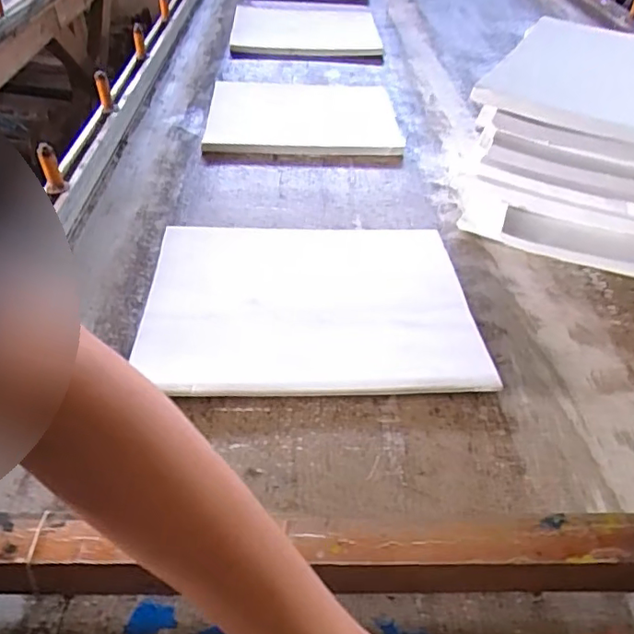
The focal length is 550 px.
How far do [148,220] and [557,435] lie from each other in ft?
1.405

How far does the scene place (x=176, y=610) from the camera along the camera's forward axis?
0.967ft

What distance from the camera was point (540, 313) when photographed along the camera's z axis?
478mm

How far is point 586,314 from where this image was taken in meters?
0.480

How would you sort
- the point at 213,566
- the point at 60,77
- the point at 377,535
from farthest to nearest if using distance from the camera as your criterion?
1. the point at 60,77
2. the point at 377,535
3. the point at 213,566

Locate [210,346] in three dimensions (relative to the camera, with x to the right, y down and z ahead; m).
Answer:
(-0.083, 0.023, 0.428)

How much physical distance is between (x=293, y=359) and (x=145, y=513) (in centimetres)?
21.5

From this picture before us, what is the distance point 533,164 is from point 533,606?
0.325 meters

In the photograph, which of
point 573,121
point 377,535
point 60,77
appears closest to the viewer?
point 377,535

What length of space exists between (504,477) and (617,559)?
0.091 meters

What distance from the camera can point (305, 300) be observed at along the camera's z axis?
470mm

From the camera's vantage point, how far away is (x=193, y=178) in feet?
2.094

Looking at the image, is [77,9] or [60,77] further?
[60,77]

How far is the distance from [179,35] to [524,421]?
966 millimetres

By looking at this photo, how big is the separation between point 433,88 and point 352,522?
2.630 ft

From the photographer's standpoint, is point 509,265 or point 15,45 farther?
point 15,45

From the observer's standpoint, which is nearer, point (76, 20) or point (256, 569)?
point (256, 569)

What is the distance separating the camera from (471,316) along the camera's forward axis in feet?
1.506

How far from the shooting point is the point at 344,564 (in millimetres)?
267

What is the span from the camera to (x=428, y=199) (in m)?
0.609

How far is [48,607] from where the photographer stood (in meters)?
0.296

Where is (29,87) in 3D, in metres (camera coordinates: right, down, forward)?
(-0.928, -0.743, 1.771)

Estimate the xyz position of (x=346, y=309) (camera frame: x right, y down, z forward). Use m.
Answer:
(0.025, -0.007, 0.469)
